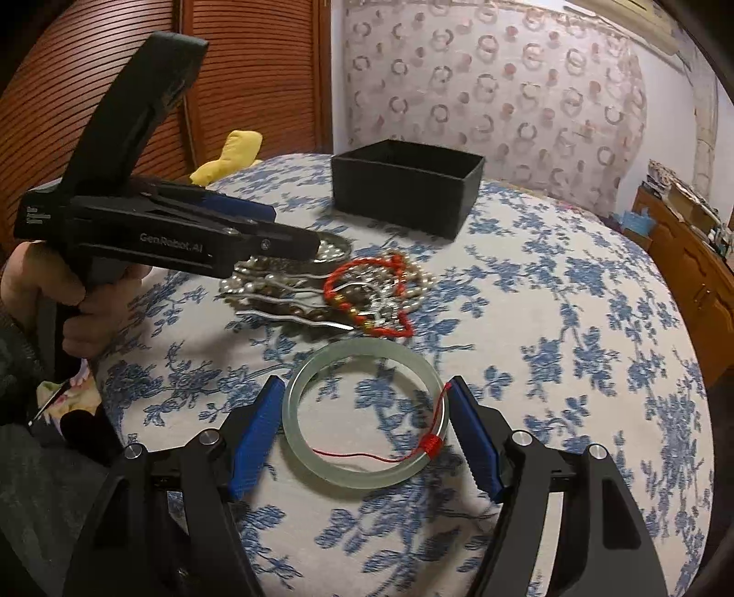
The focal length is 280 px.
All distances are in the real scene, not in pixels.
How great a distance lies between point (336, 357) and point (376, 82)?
233.9 cm

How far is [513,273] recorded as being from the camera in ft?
0.669

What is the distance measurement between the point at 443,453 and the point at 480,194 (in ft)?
1.075

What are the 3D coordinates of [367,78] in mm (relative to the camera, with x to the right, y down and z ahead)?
(16, -1796, 1660)

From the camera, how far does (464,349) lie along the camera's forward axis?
0.152 m

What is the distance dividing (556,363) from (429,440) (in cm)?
9.8

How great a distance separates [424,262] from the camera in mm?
212

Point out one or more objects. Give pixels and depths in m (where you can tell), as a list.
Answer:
- jade bangle (368,416)
- black box (405,186): 0.223 m

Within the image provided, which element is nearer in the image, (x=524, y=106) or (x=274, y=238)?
(x=274, y=238)

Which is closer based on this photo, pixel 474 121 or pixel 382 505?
pixel 382 505

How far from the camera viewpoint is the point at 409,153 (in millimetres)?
313

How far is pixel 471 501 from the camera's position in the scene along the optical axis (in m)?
0.093

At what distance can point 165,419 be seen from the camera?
0.375ft

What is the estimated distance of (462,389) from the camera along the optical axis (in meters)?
0.100

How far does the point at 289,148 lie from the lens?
3.598 feet

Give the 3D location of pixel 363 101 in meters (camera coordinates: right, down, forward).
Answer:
(-0.021, -1.663, 1.813)

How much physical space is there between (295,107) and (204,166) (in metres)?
0.735

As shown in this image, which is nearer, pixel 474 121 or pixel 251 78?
pixel 251 78
